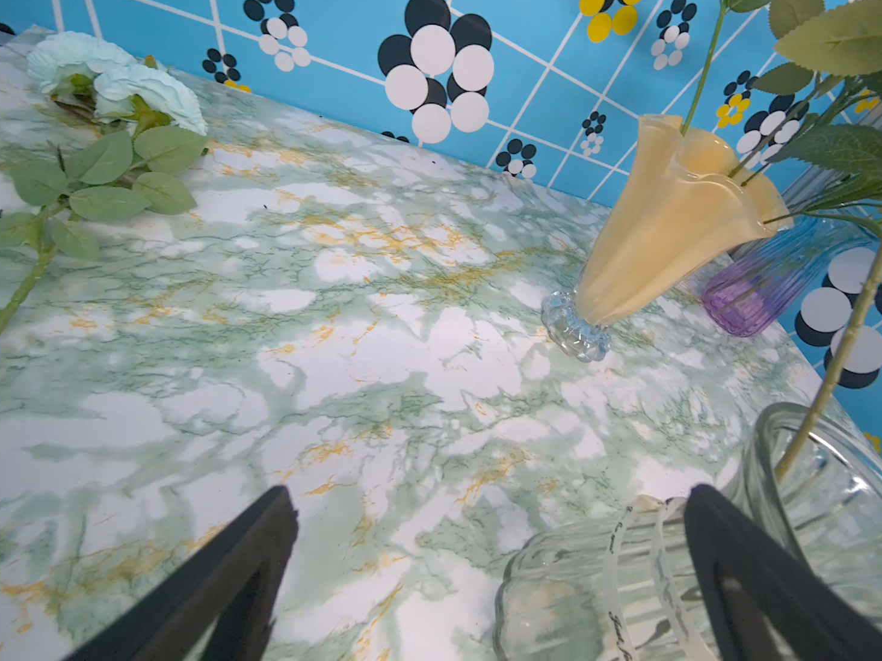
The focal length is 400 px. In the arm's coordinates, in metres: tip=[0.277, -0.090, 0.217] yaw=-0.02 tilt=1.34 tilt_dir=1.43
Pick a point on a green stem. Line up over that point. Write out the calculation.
Green stem: at (8, 311)
Going straight down, the gripper lands at: (319, 653)
Offset right in the image ≈ -0.226 m
Offset up in the image ≈ 0.133 m
Image right, in the arm's axes = (cos(yaw), sin(yaw)) = (cos(-0.02), sin(-0.02)) = (1.000, -0.020)
Image up, in the arm's axes = (-sin(yaw), cos(yaw)) = (0.020, 1.000)
Move = offset right × image right + offset up × image up = -0.226 × (1.000, -0.020) + 0.133 × (0.020, 1.000) = (-0.223, 0.138) m
Target = tip + move = (0.277, -0.090) + (-0.223, 0.138) = (0.054, 0.048) m
Length of the move = √((-0.223)² + 0.138²) = 0.262 m
Already lined up (within 0.02 m)? 0.262 ≥ 0.02, so no
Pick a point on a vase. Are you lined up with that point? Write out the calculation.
Vase: at (686, 213)
Going straight down, the gripper lands at: (319, 653)
Offset right in the image ≈ 0.178 m
Offset up in the image ≈ 0.233 m
Image right, in the arm's axes = (cos(yaw), sin(yaw)) = (cos(-0.02), sin(-0.02)) = (1.000, -0.020)
Image up, in the arm's axes = (-sin(yaw), cos(yaw)) = (0.020, 1.000)
Move = offset right × image right + offset up × image up = 0.178 × (1.000, -0.020) + 0.233 × (0.020, 1.000) = (0.183, 0.229) m
Target = tip + move = (0.277, -0.090) + (0.183, 0.229) = (0.460, 0.139) m
Length of the move = √(0.183² + 0.229²) = 0.293 m
Lined up (within 0.02 m)? 0.293 ≥ 0.02, so no
